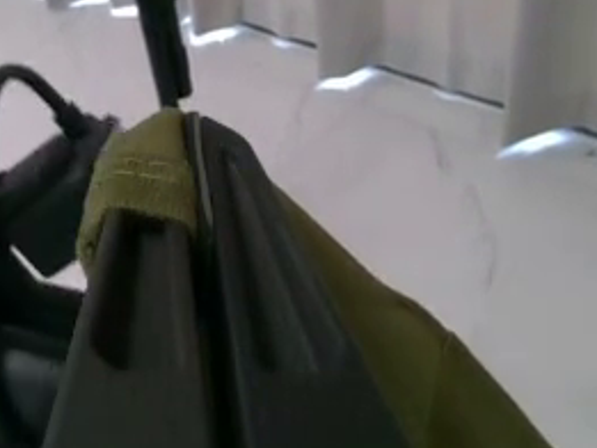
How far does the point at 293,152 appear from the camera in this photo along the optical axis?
1.51m

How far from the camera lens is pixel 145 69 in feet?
5.83

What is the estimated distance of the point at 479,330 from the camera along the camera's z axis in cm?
119.5

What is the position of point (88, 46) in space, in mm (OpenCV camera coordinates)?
(-553, -467, 1879)

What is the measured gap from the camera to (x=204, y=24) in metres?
1.83

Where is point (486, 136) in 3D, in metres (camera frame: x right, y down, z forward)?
(0.335, -0.168, 1.497)

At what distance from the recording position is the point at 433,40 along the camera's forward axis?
5.048 feet

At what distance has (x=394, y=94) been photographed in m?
1.62

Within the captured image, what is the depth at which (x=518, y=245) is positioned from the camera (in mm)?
1305

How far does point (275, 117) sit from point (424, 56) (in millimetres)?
320

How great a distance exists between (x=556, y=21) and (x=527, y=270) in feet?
1.34

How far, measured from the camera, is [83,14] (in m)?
2.01

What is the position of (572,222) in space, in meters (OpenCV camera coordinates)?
(0.424, -0.006, 1.330)

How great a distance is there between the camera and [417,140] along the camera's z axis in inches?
59.43

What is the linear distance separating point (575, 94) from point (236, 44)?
762 mm
